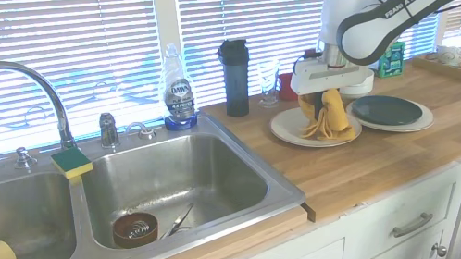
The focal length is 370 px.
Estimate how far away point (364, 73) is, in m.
0.909
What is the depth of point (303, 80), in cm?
84.8
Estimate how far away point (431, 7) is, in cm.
60.7
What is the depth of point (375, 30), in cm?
66.0
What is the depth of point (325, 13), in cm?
78.6
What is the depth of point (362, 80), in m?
0.920
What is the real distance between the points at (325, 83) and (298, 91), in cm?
7.2
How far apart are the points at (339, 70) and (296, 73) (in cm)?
11.1
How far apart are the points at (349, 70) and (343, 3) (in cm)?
18.7
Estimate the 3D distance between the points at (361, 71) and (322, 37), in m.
0.155
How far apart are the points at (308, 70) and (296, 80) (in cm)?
3.5
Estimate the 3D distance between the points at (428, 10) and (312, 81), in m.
0.307
